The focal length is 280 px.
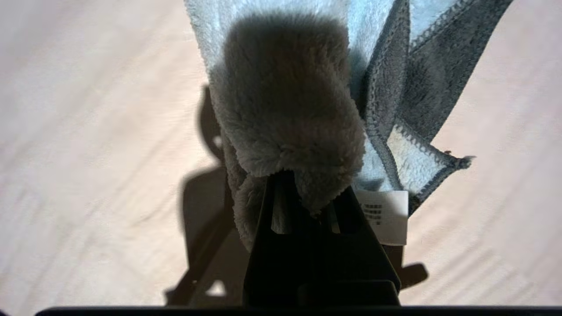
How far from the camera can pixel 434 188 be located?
148 millimetres

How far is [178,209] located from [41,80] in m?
0.097

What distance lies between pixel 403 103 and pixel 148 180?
0.459 feet

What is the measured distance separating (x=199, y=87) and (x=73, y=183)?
0.290 feet

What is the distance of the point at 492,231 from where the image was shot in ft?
0.507

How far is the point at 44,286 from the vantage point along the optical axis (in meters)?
0.165

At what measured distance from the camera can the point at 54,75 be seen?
14.5cm

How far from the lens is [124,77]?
0.474 ft

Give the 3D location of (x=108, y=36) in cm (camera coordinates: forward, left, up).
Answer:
(14.2, 8.8, 6.2)

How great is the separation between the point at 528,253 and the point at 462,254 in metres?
0.037

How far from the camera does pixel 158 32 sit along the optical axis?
141 mm

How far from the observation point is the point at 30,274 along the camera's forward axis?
0.164 meters

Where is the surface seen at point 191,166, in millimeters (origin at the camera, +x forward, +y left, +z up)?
(152, 49, -4)

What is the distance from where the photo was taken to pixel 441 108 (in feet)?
0.464
